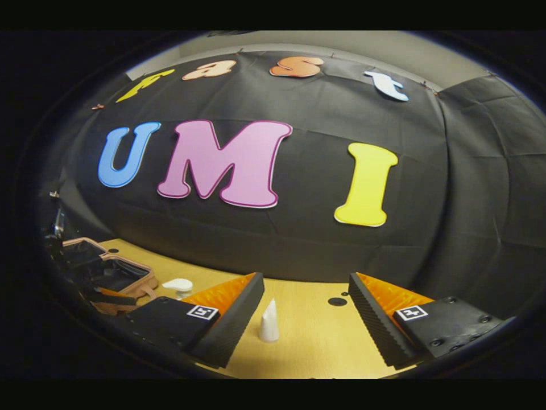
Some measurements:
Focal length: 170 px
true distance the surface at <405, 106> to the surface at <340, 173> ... 44 centimetres
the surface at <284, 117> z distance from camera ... 41 centimetres
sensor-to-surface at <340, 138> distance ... 41 centimetres
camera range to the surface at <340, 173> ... 42 centimetres
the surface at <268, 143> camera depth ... 42 centimetres
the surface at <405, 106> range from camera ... 36 centimetres
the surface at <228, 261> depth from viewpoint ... 51 centimetres
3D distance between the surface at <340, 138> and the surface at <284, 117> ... 17 centimetres
